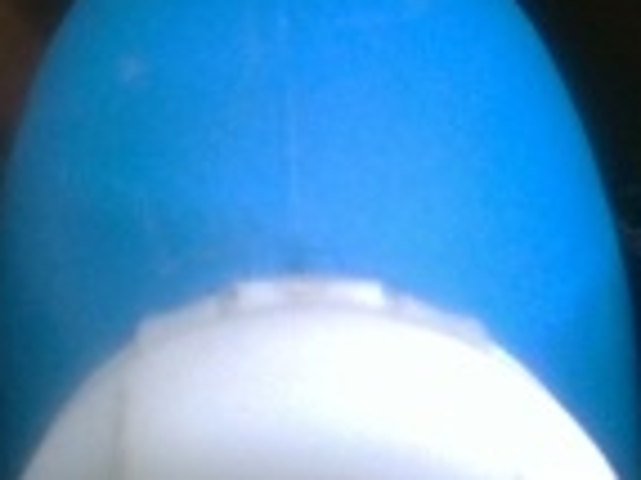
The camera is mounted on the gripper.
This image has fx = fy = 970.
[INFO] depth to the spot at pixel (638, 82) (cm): 13.5
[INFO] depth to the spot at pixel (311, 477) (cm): 5.8
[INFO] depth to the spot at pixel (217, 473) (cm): 5.8
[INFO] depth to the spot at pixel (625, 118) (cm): 14.0
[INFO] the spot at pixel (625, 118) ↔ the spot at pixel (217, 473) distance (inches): 3.9
